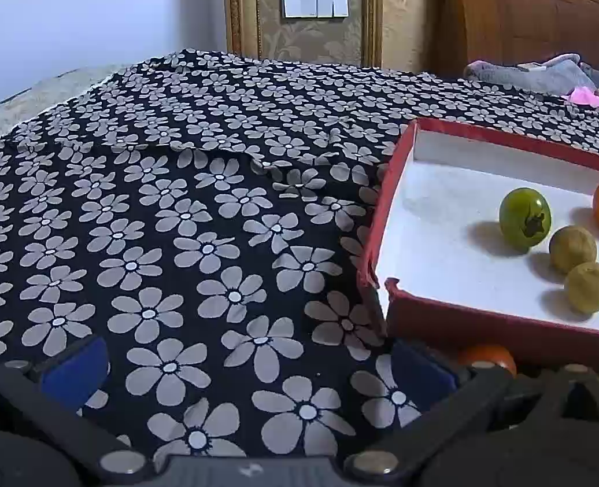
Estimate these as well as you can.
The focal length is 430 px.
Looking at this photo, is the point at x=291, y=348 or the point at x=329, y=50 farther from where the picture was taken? The point at x=329, y=50, by depth.
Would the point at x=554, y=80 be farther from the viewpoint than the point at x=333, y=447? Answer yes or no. yes
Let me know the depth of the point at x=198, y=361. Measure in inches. Depth: 6.4 in.
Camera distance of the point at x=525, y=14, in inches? It's roughly 44.9 in from the lens.
